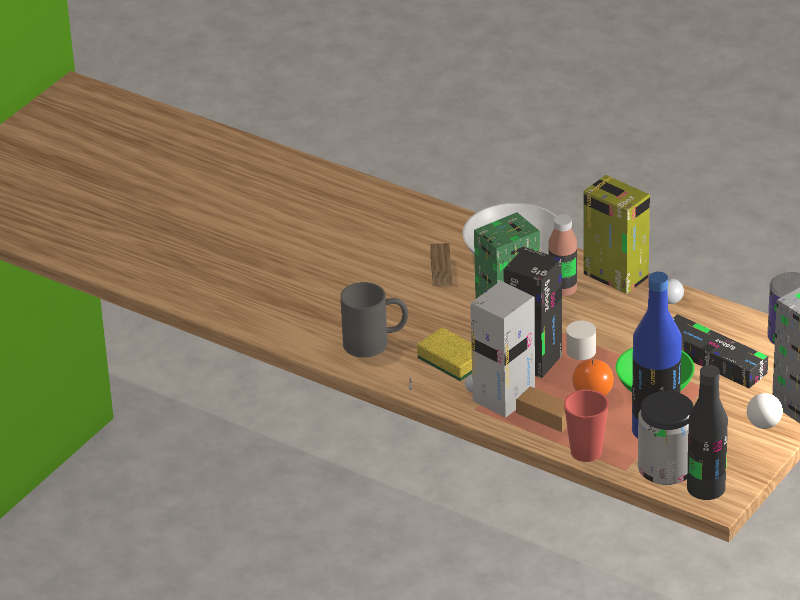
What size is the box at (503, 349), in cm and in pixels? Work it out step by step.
True span ≈ 22.3 cm
Edges: (501, 281), (505, 417)
Span in pixels = √((505 - 501)² + (417 - 281)²) = 136 px
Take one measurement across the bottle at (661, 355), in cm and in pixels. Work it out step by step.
True span ≈ 7.3 cm
Edges: (633, 355), (680, 356)
Span in pixels = √((680 - 633)² + (356 - 355)²) = 47 px
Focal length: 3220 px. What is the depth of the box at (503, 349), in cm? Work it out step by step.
Depth = focal length × true span / span in pixels = 3220 × 22.3 / 136 = 528.0 cm
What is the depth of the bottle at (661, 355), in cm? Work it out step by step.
Depth = focal length × true span / span in pixels = 3220 × 7.3 / 47 = 500.1 cm
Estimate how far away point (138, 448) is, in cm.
647.2
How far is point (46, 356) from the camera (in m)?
6.27
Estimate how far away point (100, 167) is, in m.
5.78
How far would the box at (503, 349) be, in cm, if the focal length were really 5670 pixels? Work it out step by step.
Depth = focal length × true span / span in pixels = 5670 × 22.3 / 136 = 929.7 cm
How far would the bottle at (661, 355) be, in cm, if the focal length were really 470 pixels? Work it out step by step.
Depth = focal length × true span / span in pixels = 470 × 7.3 / 47 = 73.0 cm
